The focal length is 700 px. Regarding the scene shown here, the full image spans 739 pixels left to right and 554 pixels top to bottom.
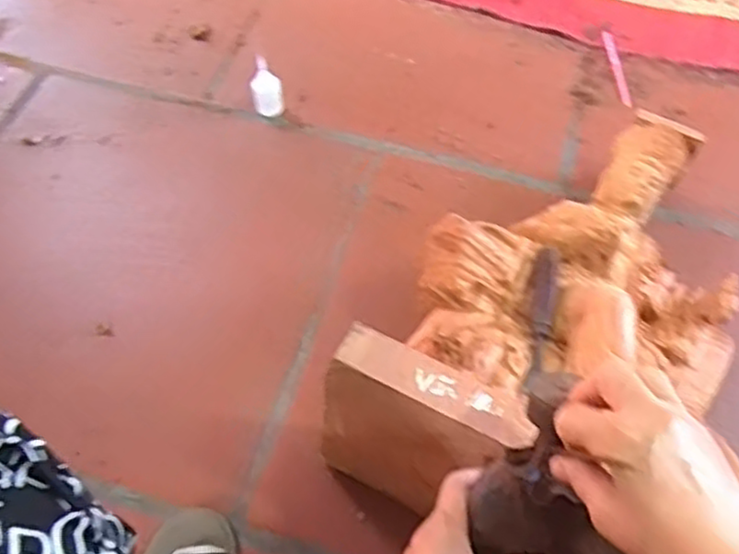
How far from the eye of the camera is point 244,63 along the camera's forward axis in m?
1.031

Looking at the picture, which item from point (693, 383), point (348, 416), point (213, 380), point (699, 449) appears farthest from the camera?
point (213, 380)

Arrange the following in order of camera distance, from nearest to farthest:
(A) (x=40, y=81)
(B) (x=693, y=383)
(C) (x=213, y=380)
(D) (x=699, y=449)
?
1. (D) (x=699, y=449)
2. (B) (x=693, y=383)
3. (C) (x=213, y=380)
4. (A) (x=40, y=81)

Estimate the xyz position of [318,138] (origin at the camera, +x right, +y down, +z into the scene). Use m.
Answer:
(-0.072, -0.197, 0.977)

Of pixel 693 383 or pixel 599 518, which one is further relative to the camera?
pixel 693 383

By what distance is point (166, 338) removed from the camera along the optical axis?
0.892 m

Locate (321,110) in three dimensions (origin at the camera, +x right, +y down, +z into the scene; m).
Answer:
(-0.071, -0.246, 1.019)

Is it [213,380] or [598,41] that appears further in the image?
[598,41]

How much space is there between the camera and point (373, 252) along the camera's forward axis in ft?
2.921

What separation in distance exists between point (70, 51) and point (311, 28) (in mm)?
377

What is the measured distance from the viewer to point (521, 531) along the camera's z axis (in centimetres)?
47.8

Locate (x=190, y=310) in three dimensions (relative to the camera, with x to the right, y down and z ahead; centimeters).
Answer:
(-22.7, 4.0, 89.4)

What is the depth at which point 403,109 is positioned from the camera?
101.7 centimetres

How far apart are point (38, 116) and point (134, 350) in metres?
0.395

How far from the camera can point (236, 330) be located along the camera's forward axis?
0.892 meters

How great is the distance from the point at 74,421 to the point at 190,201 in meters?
0.305

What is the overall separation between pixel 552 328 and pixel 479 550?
0.765ft

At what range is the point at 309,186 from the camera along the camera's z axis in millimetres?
922

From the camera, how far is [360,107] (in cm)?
102.3

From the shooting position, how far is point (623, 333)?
0.612 meters

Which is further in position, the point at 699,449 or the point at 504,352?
the point at 504,352

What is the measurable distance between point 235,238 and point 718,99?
708 mm

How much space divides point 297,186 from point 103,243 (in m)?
0.263
